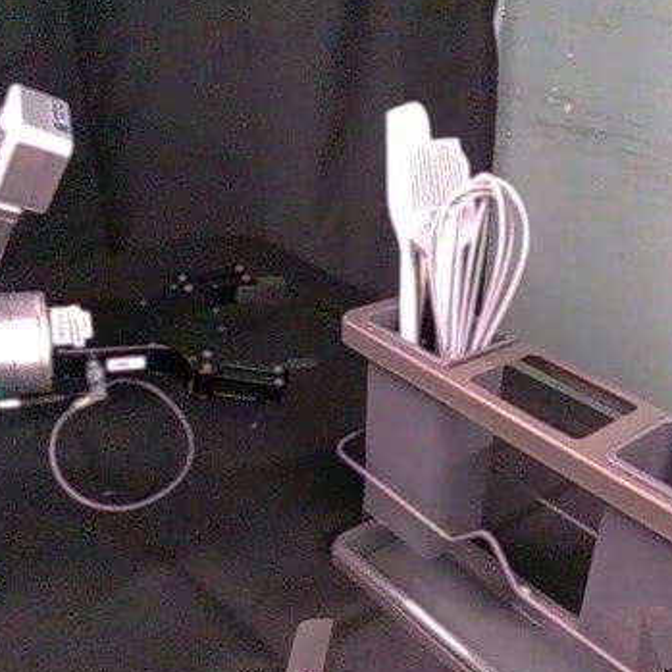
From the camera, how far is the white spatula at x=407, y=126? Around 371 millimeters.
